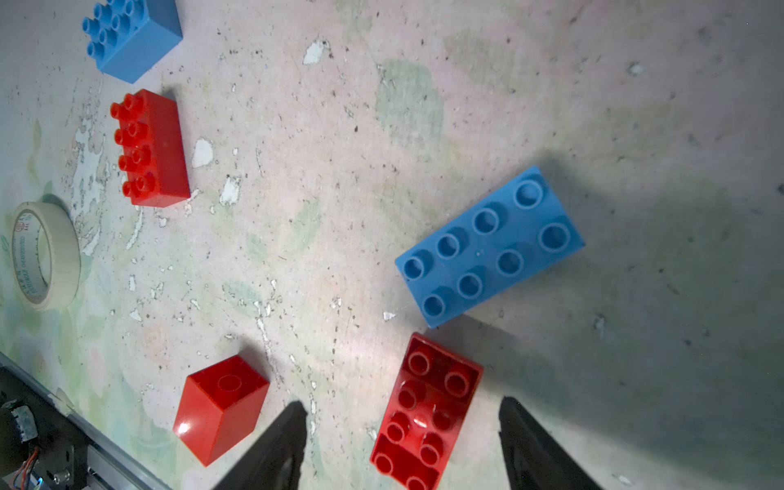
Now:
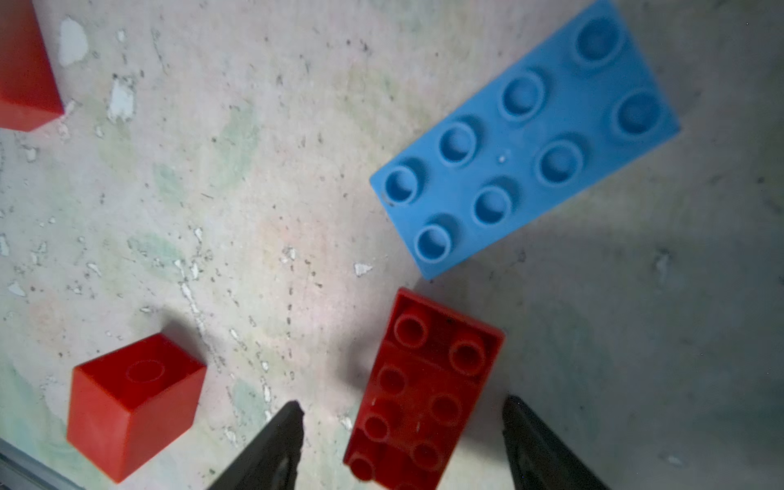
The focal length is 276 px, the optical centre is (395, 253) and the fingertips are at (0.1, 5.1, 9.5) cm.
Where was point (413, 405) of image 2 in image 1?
[420, 417]
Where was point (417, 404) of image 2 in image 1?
[423, 417]
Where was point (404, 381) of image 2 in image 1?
[414, 399]
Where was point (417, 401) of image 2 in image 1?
[423, 414]
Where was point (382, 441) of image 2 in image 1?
[399, 443]
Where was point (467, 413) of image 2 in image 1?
[458, 425]
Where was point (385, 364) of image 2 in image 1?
[401, 386]
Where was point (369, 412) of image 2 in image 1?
[390, 421]
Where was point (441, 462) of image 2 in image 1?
[439, 461]
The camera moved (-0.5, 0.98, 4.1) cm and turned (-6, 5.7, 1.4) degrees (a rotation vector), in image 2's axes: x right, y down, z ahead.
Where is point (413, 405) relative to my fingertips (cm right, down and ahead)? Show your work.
In image 1: (420, 417)
Lens distortion: small, but non-square pixels can throw off triangulation
Depth ≈ 8.3 cm
Right of the camera ≈ 0.5 cm
Down from the camera ≈ 4.3 cm
Offset = (right, down, depth) - fingertips = (0.5, 4.3, 8.3) - (0.1, 5.1, 9.5) = (0.4, -0.8, -1.2) cm
Between the fingers? maybe
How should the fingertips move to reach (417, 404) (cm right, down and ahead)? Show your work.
In image 1: (423, 417)
Lens distortion: small, but non-square pixels can throw off triangulation
Depth ≈ 8.2 cm
Right of the camera ≈ 0.7 cm
Down from the camera ≈ 4.2 cm
Offset = (right, down, depth) - fingertips = (0.7, 4.2, 8.2) - (0.1, 5.1, 9.5) = (0.6, -0.9, -1.3) cm
Between the fingers? maybe
